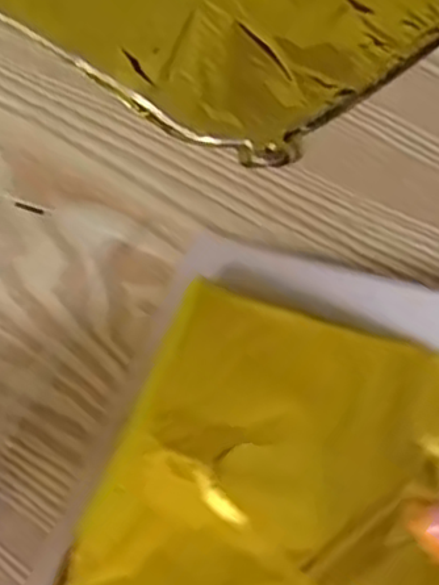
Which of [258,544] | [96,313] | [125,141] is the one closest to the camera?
[258,544]

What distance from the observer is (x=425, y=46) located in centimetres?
44.1

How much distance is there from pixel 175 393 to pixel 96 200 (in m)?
0.110

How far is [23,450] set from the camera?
13.43 inches

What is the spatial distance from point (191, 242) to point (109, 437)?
0.315 ft

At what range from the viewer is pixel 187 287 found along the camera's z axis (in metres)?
0.364

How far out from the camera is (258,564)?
30.9 cm

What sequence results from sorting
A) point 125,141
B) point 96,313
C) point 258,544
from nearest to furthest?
point 258,544
point 96,313
point 125,141

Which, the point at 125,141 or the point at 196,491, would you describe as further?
the point at 125,141

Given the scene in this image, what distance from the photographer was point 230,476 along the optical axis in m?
0.324

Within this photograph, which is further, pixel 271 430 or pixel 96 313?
pixel 96 313

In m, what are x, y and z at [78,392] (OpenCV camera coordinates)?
(-0.059, 0.042, 0.353)

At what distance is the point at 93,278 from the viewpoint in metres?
0.376

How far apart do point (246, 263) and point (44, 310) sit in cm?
9.2

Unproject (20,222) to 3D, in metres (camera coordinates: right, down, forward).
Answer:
(-0.093, -0.033, 0.389)

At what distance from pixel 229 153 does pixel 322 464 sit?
0.159m

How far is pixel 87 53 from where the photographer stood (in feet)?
1.417

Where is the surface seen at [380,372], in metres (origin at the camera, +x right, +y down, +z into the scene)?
(0.063, 0.031, 0.341)

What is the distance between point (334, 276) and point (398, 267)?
0.035 m

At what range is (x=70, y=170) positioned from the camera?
1.325 ft

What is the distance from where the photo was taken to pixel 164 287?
37.5cm

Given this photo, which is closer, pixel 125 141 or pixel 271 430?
pixel 271 430
